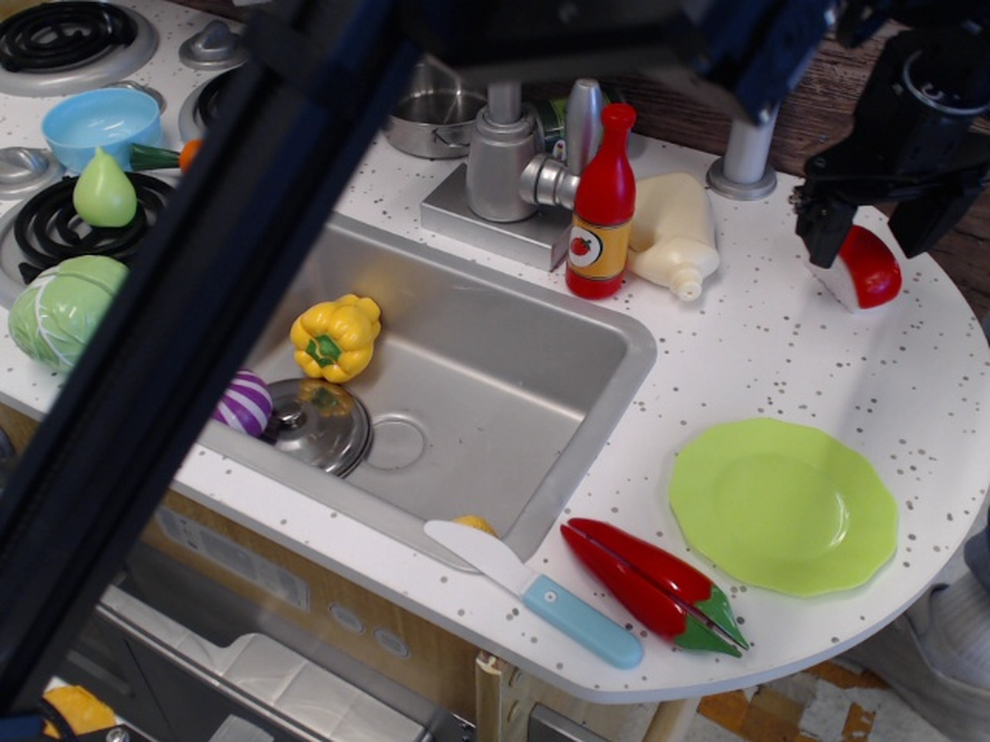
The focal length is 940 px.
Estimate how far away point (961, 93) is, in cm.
39.6
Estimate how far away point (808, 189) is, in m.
0.450
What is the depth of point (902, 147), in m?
0.427
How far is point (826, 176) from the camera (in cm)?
43.8
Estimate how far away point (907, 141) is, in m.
0.423
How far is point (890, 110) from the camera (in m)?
0.432
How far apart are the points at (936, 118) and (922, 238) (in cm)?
9.3
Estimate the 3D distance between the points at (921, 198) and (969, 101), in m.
0.091
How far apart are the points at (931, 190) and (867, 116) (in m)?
0.052
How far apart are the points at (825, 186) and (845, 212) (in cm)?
1.6
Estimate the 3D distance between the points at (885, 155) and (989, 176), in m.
0.067
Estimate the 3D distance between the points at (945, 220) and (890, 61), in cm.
9.3
